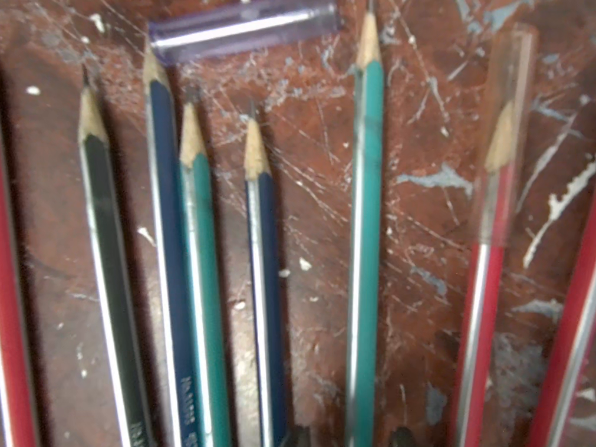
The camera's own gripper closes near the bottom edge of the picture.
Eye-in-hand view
What's the camera's distance to the loose purple cap at column 242, row 23?
a. 29.3 centimeters
b. 20.2 centimeters
c. 13.9 centimeters
d. 9.5 centimeters
Answer: d
Operator question: how far should I jog the arm left/right and up/down to center on the teal pencil at column 363, row 239?
a. 0.3 centimeters to the right, then 3.9 centimeters down
b. 0.3 centimeters to the right, then 3.9 centimeters up
Answer: b
I need to center on the loose purple cap at column 242, row 23. Shift left or right?
a. right
b. left
Answer: b
Forward distance along the gripper's axis, fingertips to the teal pencil at column 363, row 239?
a. 2.3 centimeters
b. 1.1 centimeters
c. 0.6 centimeters
Answer: a
